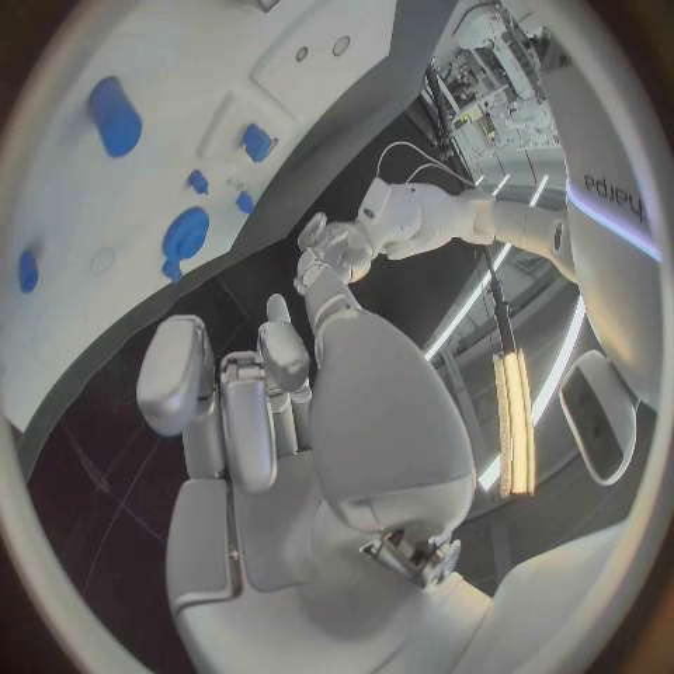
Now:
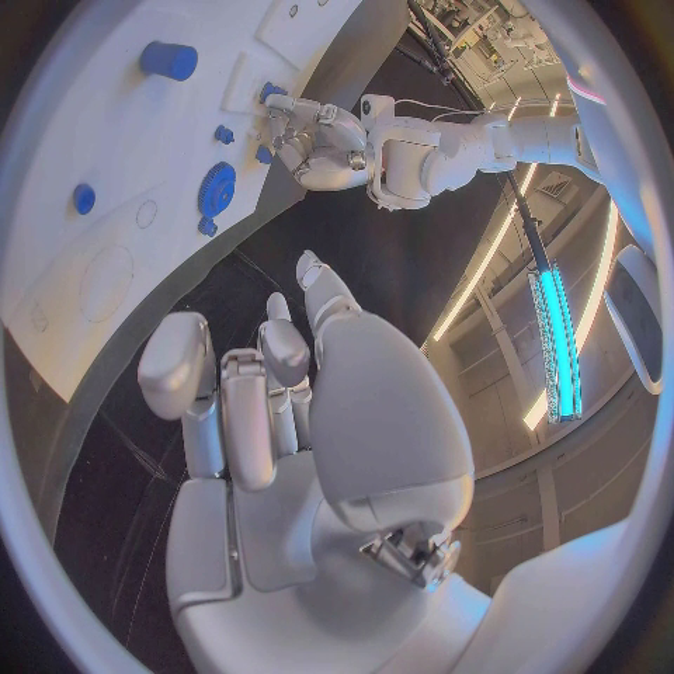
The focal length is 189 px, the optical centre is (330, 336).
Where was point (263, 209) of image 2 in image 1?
[238, 250]
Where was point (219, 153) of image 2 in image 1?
[192, 199]
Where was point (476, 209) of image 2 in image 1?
[450, 277]
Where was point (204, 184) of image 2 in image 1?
[171, 229]
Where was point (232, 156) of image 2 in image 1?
[207, 202]
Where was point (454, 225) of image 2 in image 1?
[427, 289]
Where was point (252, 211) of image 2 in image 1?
[226, 251]
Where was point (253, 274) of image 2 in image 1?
[222, 302]
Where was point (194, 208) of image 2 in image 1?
[158, 252]
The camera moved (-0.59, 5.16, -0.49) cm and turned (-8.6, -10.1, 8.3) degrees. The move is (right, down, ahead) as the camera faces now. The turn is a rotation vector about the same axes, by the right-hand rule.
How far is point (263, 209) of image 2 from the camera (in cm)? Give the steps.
Same point in image 1: (238, 250)
Lens distortion: too large to triangulate
Depth ≈ 39.8 cm
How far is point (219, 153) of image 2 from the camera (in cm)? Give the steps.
Same point in image 1: (192, 199)
Lens distortion: too large to triangulate
Depth ≈ 15.5 cm
